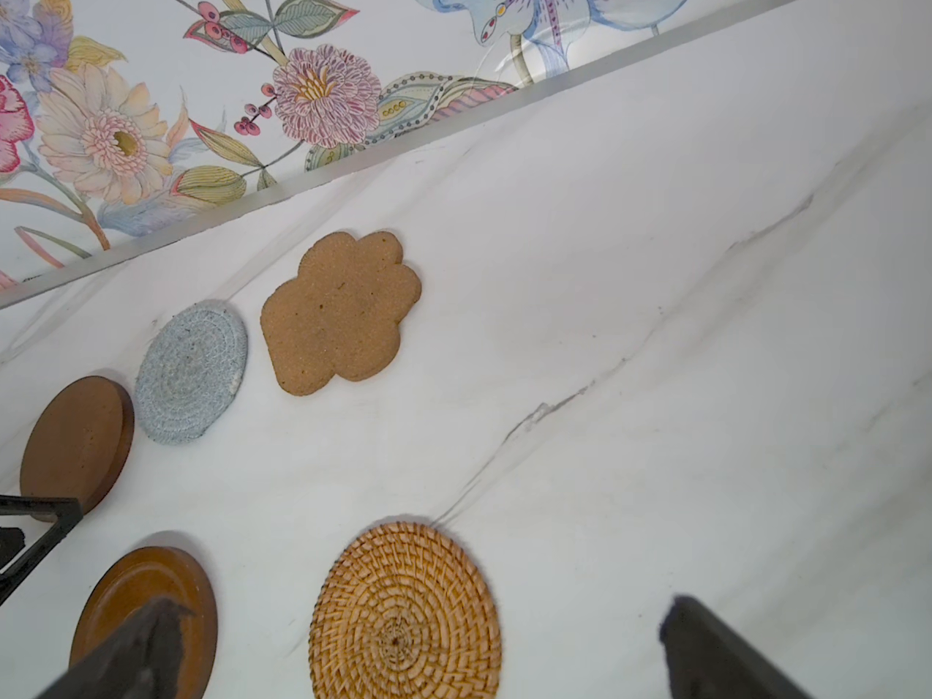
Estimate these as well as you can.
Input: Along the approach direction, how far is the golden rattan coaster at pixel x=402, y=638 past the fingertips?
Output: roughly 10.6 cm
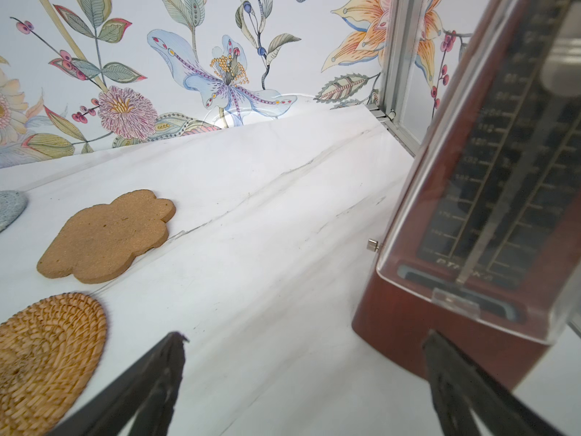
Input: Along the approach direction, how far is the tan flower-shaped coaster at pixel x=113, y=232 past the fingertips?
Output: roughly 15.3 cm
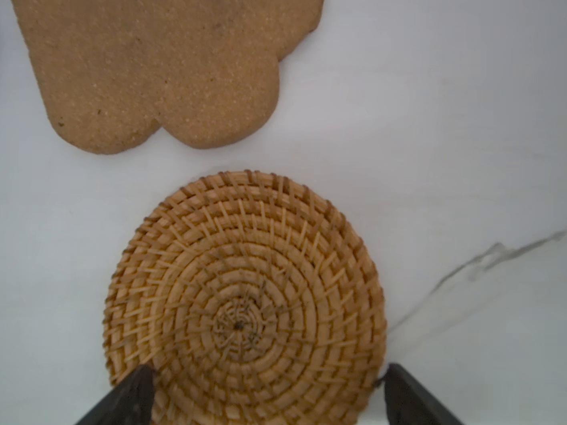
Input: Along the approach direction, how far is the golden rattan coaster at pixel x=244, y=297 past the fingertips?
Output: roughly 1.6 cm
